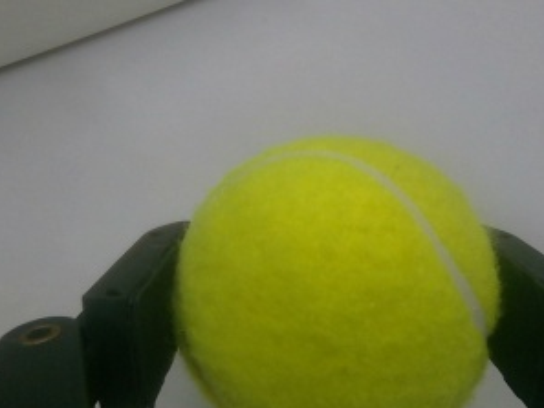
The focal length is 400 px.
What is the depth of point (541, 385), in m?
0.070
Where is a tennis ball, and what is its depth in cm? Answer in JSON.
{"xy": [336, 299], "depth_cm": 6.7}
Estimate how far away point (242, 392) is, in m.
0.072
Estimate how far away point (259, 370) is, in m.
0.070
